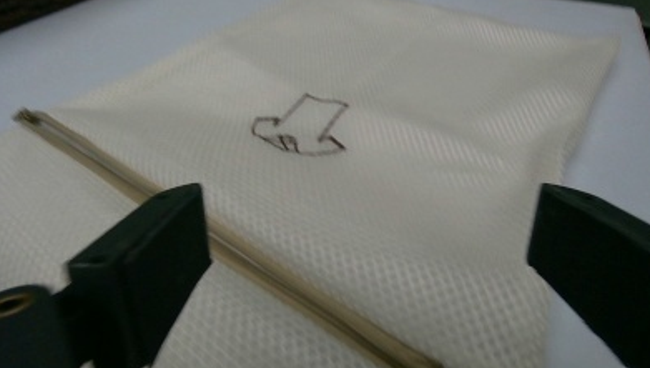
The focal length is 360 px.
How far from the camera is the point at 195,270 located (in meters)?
0.083

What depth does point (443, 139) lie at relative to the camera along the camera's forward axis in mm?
221

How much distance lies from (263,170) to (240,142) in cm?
3.3

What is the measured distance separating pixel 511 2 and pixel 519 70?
14.9 cm

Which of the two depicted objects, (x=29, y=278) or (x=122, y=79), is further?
(x=122, y=79)

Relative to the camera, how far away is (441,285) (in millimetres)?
137

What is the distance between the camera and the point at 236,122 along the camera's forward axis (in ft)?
0.759

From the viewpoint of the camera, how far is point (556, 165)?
0.203 meters

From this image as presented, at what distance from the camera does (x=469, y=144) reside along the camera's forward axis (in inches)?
8.56

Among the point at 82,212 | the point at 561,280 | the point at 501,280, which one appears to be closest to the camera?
the point at 561,280

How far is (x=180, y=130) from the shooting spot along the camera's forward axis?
0.723ft

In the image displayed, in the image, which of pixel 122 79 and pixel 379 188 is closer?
pixel 379 188

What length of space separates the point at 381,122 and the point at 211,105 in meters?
0.114

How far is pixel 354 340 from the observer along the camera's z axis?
133 millimetres

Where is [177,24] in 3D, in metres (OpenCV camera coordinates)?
(-0.142, -0.153, 0.349)

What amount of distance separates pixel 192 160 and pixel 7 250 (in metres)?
0.092

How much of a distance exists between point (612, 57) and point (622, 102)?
5.6 centimetres

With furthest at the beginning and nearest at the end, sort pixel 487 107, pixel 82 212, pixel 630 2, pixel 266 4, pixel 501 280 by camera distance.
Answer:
pixel 630 2 > pixel 266 4 > pixel 487 107 > pixel 82 212 > pixel 501 280

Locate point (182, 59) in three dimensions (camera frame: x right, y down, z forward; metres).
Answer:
(-0.115, -0.101, 0.294)

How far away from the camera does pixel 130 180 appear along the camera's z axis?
0.182 metres

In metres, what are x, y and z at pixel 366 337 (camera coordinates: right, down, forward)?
(0.015, 0.056, 0.132)

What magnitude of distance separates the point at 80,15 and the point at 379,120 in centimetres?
33.9
